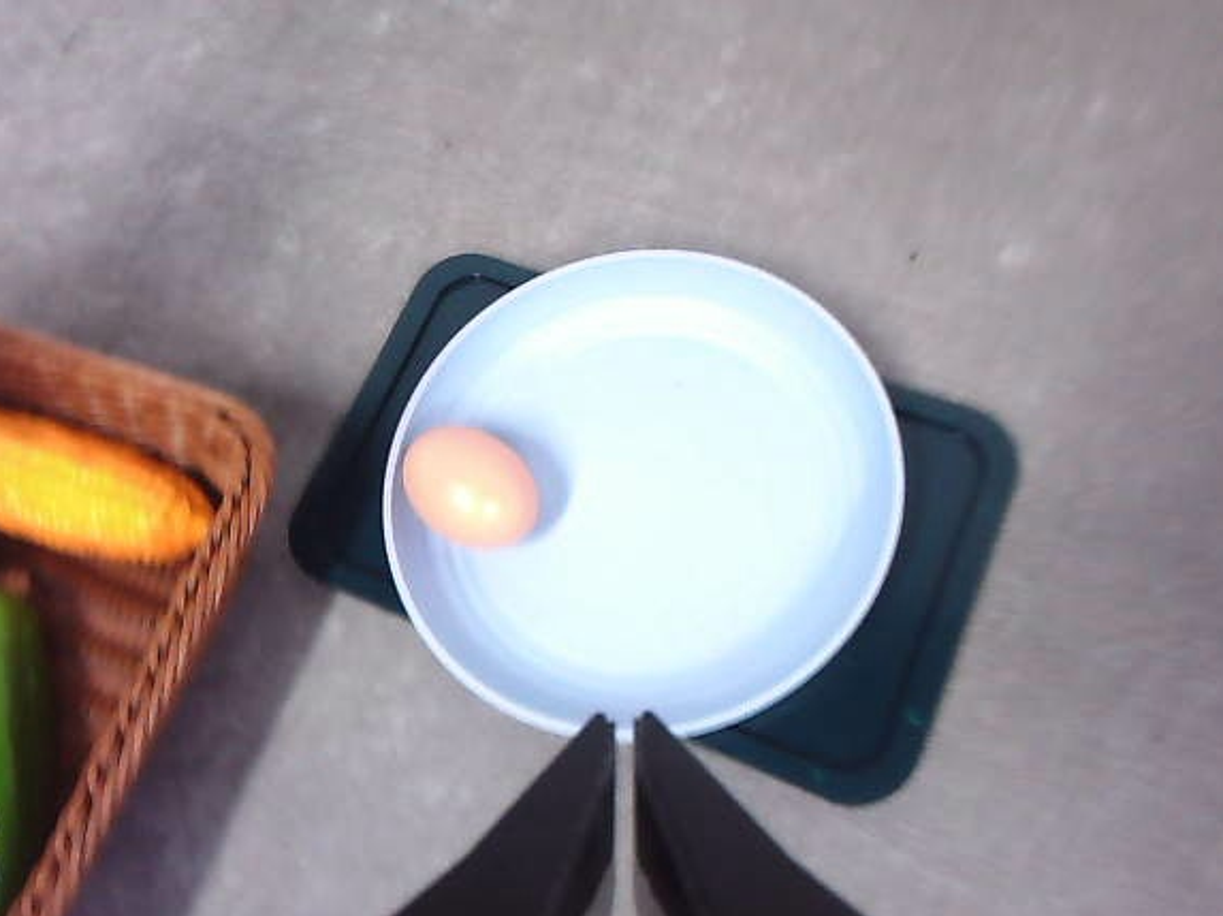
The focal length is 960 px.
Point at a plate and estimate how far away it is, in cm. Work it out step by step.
Location: (699, 417)
Opposite edges: (385, 494), (901, 494)
Apparent size = 901 - 385 = 516 px
Actual size ≈ 19.6 cm
Distance from the camera = focal length × actual size / apparent size = 960 × 19.6 / 516 = 36.5 cm
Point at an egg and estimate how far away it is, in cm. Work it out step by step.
Location: (470, 490)
Opposite edges: (404, 485), (536, 485)
Apparent size = 536 - 404 = 132 px
Actual size ≈ 5.0 cm
Distance from the camera = focal length × actual size / apparent size = 960 × 5.0 / 132 = 36.4 cm
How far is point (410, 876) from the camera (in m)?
0.361
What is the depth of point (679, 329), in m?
0.403
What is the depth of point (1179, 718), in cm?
34.8
